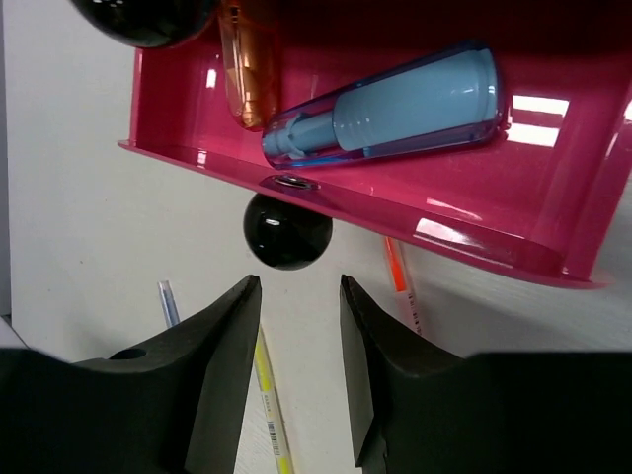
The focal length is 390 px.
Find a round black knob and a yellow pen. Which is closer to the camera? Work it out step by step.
Round black knob: at (288, 236), depth ~ 12.3 cm
Yellow pen: at (262, 357), depth ~ 27.9 cm
Comparison: 12.3 < 27.9
Closer: round black knob
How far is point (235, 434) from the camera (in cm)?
10.5
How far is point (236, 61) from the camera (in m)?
0.142
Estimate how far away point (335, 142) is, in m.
0.130
